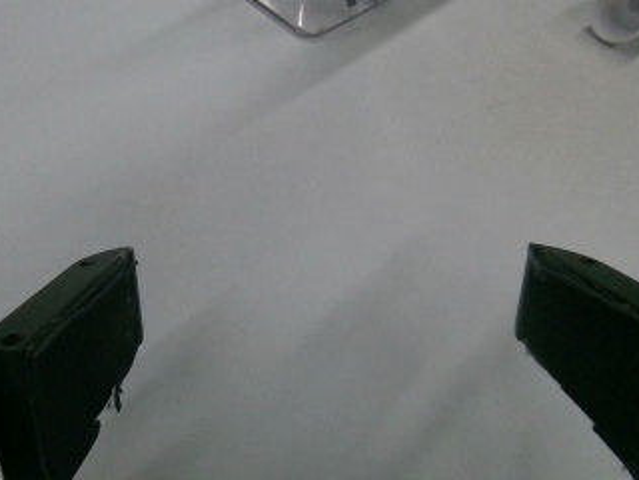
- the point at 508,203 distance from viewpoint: 154 millimetres.
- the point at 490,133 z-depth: 170 millimetres.
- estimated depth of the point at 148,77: 167 millimetres.
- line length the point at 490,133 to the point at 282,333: 112 millimetres.
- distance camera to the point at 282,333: 122 millimetres.
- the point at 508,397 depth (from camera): 120 millimetres.
